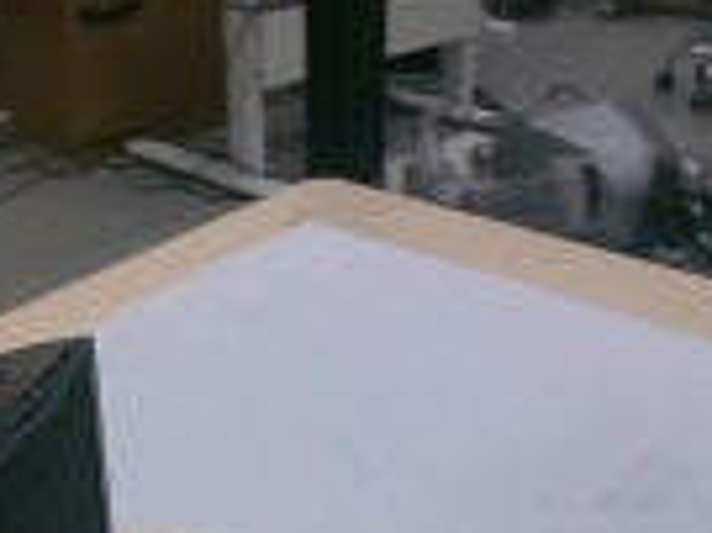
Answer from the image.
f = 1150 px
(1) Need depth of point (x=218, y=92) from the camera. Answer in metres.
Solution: 2.90m
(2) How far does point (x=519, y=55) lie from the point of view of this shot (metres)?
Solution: 3.56m
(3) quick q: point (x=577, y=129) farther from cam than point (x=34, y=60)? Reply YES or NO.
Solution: NO
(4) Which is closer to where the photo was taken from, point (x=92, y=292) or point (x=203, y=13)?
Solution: point (x=92, y=292)
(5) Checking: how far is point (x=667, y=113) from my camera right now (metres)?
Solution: 3.10m
